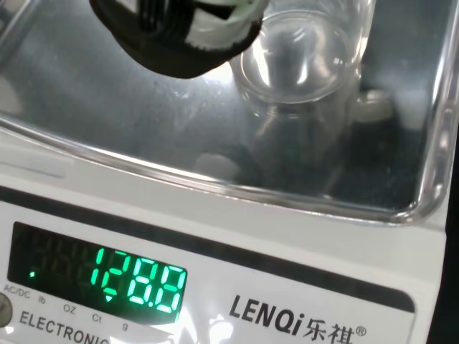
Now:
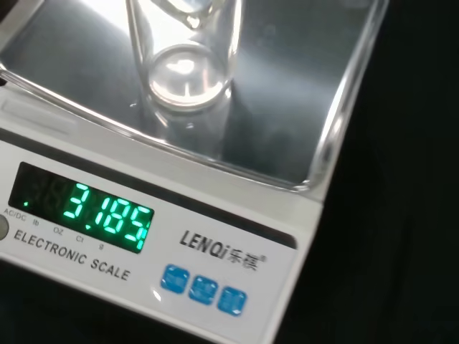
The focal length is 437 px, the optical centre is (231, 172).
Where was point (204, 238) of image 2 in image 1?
[264, 305]
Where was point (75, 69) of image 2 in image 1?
[63, 89]
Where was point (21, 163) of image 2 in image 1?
[15, 223]
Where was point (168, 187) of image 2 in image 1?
[205, 234]
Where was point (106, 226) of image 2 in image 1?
[131, 296]
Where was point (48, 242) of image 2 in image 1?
[60, 325]
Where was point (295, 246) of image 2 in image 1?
[411, 308]
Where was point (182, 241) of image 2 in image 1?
[233, 312]
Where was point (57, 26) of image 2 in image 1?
[39, 38]
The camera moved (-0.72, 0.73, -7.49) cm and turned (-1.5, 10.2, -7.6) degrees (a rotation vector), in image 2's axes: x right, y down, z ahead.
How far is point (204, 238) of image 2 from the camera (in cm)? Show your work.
Same point in image 1: (264, 305)
Lens distortion: small
Without the rotation = (264, 305) rotated by (1.5, -10.2, 7.6) degrees = (169, 291)
Shift in y = 291 - 238 = 53 px
Pixels from centre = 291 - 172 = 119 px
Depth = (focal length * move down - pixels from centre * move ahead) / shift = (437 * 0.73 - 119 * (-7.49)) / 53 = (319.01 - (-891.31)) / 53 = 1210.32 / 53 = 22.8 cm
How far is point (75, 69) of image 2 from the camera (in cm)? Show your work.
Same point in image 1: (63, 89)
Lens distortion: small
Without the rotation = (63, 89) rotated by (1.5, -10.2, 7.6) degrees = (-20, 40)
Shift in x = -20 - 75 = -95 px
Pixels from centre = -20 - 231 = -251 px
Depth = (focal length * move right - pixels from centre * move ahead) / shift = (437 * (-0.72) - (-251) * (-7.49)) / (-95) = (-314.64 - 1879.99) / (-95) = -2194.63 / (-95) = 23.1 cm
